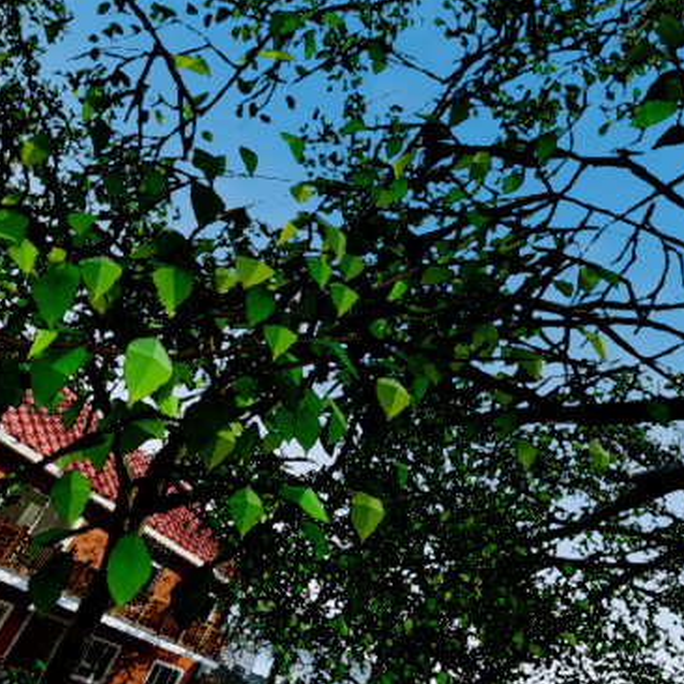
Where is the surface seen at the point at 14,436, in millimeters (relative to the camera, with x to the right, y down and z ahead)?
(-9033, 2630, 15908)

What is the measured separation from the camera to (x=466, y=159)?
261cm

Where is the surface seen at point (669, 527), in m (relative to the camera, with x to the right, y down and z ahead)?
(9.39, 5.41, 17.22)

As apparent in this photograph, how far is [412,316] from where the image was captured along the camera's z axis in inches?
78.2

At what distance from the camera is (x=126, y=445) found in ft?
3.82

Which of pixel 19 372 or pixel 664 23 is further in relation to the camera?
pixel 664 23

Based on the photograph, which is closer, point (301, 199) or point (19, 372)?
point (19, 372)

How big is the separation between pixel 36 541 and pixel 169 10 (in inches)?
207

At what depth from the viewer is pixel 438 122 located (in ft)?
8.03

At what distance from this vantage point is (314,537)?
134cm

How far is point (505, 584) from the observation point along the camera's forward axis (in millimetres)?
4648

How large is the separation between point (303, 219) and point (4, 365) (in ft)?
3.41

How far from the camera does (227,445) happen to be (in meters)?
1.22

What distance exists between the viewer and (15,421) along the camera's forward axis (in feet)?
53.0

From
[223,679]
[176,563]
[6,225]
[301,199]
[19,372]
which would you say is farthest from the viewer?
[223,679]

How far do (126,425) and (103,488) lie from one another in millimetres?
19132

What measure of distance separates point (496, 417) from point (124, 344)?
5.18 feet

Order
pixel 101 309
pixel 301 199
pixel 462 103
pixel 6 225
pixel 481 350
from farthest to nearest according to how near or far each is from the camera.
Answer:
pixel 462 103, pixel 301 199, pixel 481 350, pixel 101 309, pixel 6 225

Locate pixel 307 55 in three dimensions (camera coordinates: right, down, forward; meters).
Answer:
(-0.16, -1.28, 2.81)

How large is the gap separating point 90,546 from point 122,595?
20.2 meters

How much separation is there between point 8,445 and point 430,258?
43.5 ft

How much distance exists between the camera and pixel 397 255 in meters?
1.87

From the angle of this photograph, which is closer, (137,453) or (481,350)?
(481,350)
